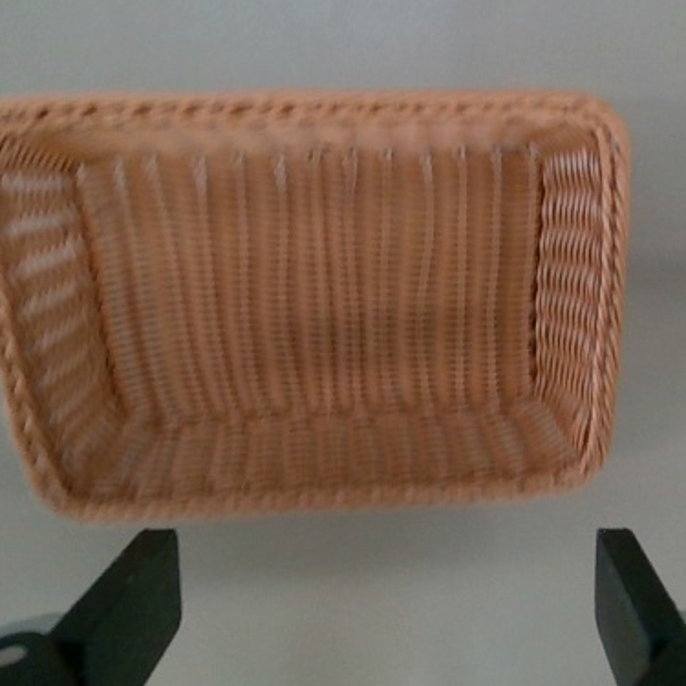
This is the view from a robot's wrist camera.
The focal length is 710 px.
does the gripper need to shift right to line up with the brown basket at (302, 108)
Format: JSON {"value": false}
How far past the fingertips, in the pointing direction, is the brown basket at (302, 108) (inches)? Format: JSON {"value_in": 7.9}
